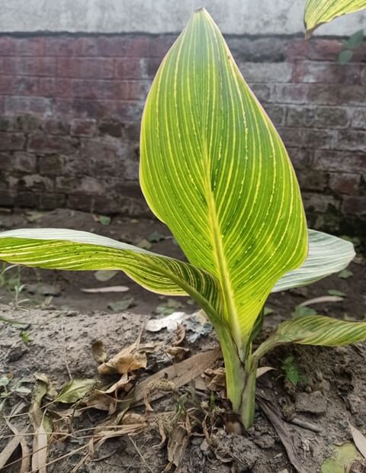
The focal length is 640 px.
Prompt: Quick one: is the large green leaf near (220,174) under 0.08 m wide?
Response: no

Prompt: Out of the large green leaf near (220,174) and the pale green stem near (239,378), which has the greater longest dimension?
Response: Of the large green leaf near (220,174) and the pale green stem near (239,378), the object with the longer maximum extent is the large green leaf.

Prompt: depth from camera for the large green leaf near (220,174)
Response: The photo places the large green leaf near (220,174) at a depth of 0.716 m.

